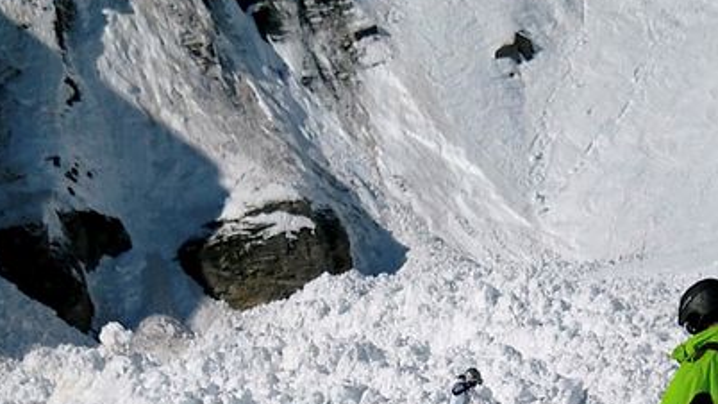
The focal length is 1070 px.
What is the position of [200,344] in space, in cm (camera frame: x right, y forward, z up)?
(-376, 2622, -340)

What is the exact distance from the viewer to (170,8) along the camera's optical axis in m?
35.2

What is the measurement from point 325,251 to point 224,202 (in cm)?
327

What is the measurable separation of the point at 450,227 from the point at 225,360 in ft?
56.7

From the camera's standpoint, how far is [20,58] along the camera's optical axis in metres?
31.1

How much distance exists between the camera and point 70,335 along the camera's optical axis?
81.3 feet

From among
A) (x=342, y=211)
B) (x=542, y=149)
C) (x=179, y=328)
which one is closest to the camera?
(x=179, y=328)

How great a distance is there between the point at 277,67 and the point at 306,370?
842 inches

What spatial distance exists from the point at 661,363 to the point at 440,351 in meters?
4.32

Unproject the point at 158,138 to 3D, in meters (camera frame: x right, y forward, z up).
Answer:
(-5.85, 31.96, 1.86)

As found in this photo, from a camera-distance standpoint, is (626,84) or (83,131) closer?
(83,131)

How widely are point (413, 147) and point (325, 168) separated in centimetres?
420

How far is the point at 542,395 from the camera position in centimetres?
1450

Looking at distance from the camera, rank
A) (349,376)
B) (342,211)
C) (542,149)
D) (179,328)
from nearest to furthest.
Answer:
(349,376) < (179,328) < (342,211) < (542,149)

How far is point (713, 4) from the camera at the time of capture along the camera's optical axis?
42.1 metres

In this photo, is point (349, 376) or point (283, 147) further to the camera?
point (283, 147)

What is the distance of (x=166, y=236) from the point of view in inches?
1173

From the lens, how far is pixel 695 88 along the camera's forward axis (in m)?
38.5

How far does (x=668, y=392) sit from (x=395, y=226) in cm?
2964

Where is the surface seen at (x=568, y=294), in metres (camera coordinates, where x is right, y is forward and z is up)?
(3.95, 19.92, -1.74)

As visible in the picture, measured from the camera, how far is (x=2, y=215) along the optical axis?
26.7m

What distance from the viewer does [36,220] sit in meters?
26.5
